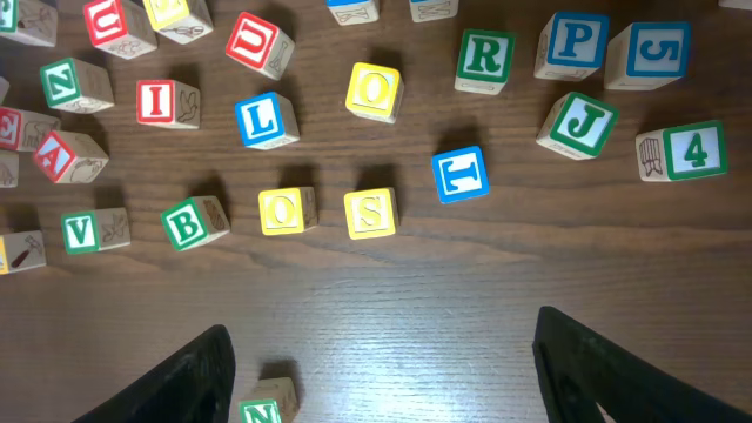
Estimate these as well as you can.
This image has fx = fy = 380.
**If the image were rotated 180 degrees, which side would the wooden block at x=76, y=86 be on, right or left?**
Right.

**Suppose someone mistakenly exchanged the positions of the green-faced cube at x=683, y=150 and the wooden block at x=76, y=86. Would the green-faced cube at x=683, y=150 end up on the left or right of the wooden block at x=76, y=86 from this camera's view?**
Left.

